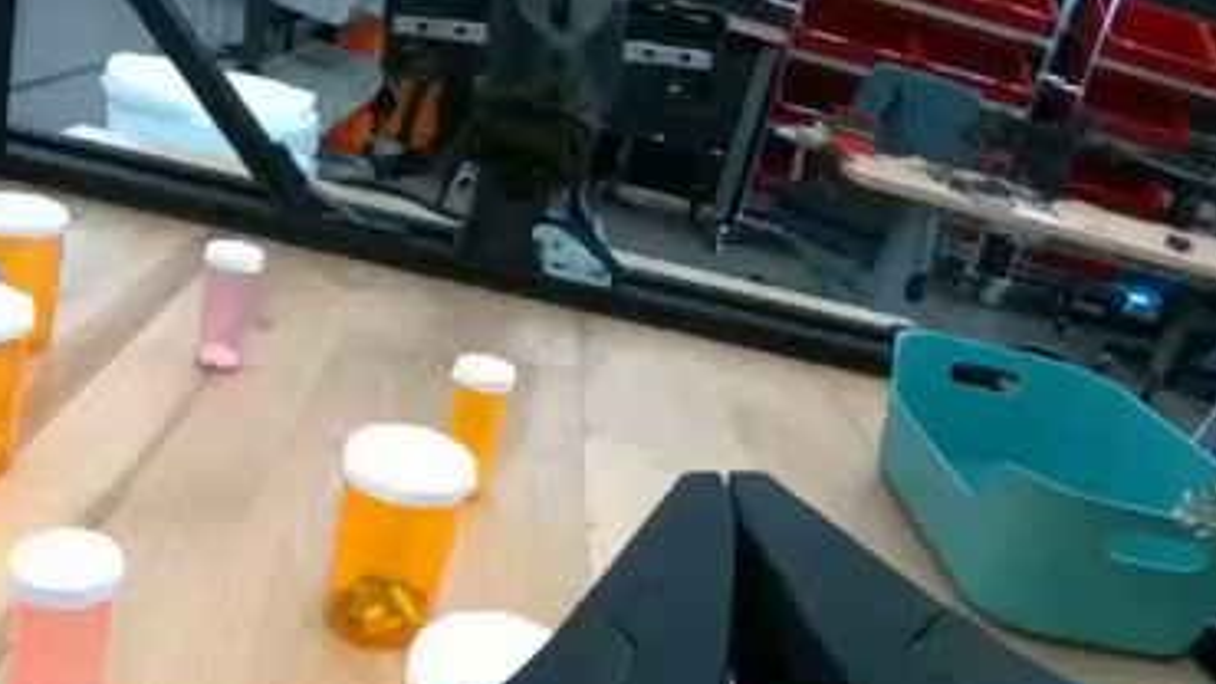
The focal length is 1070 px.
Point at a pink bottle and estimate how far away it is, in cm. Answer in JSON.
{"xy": [234, 258], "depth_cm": 51.5}
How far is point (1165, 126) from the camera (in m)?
3.684
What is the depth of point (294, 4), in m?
2.533
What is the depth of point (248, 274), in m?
0.517
